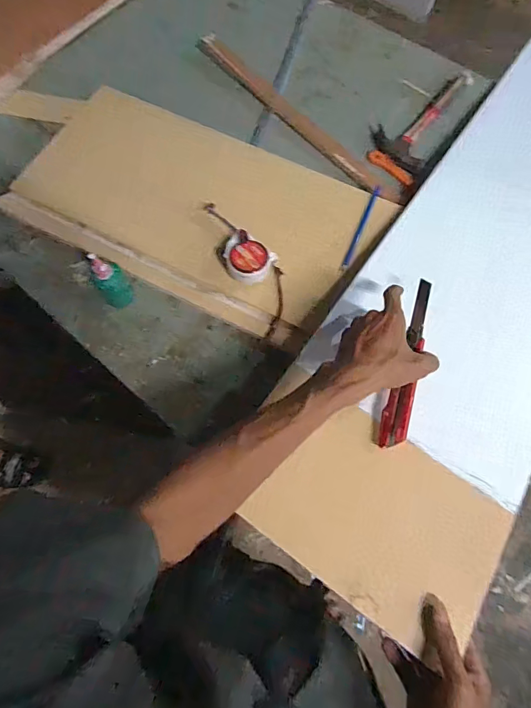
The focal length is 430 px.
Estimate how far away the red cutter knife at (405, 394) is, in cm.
51.5
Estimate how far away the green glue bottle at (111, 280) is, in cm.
60.5
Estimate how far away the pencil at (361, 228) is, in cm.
69.1
